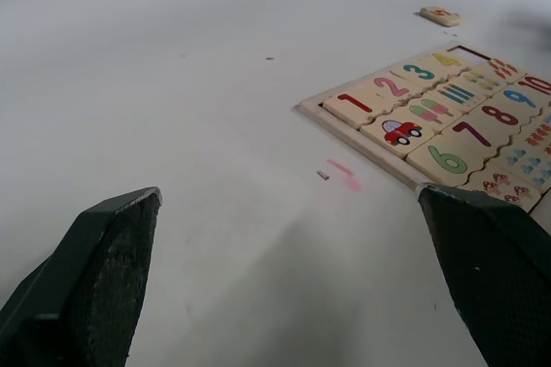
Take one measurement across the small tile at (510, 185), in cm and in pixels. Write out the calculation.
Real size ≈ 3.2 cm
Edge pixels: (474, 173), (541, 196)
Apparent size = √((541 - 474)² + (196 - 173)²) = 71 px
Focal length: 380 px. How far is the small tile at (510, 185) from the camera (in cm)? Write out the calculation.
Distance = focal length · real size / apparent size = 380 · 3.2 / 71 = 17.1 cm
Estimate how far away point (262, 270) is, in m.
0.133
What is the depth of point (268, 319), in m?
0.119
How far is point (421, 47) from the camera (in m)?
0.316
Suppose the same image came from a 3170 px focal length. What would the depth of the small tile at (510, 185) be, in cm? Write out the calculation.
Distance = focal length · real size / apparent size = 3170 · 3.2 / 71 = 142.9 cm
